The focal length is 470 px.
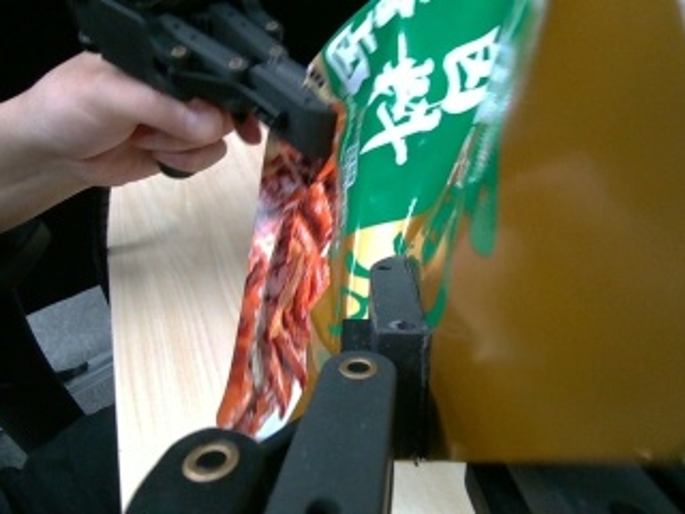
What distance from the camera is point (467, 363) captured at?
0.069 meters

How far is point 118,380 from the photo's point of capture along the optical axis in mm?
275

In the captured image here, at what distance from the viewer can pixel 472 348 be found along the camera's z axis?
6.8 centimetres

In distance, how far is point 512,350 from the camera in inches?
2.39

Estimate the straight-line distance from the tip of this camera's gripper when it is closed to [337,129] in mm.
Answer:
90

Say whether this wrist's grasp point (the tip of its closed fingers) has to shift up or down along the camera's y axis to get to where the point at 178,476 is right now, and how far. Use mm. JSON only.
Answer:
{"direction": "down", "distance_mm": 19}

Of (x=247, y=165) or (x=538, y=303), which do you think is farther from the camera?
(x=247, y=165)

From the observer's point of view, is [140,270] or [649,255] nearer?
[649,255]

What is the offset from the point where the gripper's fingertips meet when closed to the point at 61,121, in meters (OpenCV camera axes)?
(-0.152, -0.073, 0.121)

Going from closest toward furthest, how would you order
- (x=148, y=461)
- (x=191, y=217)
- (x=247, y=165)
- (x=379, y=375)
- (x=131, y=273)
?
(x=379, y=375) < (x=148, y=461) < (x=131, y=273) < (x=191, y=217) < (x=247, y=165)

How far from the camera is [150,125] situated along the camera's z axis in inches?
8.87

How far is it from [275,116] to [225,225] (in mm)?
181

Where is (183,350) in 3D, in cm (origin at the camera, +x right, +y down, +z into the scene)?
(-9.3, 5.5, 27.7)

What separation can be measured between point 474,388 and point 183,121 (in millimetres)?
196

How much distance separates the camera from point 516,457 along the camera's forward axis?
61 millimetres

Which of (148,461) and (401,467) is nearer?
(401,467)

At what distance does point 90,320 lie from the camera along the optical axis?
127.5cm

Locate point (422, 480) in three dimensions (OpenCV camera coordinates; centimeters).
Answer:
(3.2, 8.9, 18.3)

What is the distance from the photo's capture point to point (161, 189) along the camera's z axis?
429 millimetres

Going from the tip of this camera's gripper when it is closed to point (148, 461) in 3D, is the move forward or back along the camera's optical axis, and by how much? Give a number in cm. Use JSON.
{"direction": "forward", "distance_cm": 11.9}

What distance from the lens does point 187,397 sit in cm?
25.1

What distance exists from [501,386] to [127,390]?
0.842 ft

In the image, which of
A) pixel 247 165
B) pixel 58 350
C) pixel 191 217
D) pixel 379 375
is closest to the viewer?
pixel 379 375

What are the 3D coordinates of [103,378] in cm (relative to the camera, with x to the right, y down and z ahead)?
(-57.4, 29.2, 114.3)

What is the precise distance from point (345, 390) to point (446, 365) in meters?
0.019

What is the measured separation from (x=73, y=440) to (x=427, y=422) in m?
0.341

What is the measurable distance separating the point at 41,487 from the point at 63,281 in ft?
2.749
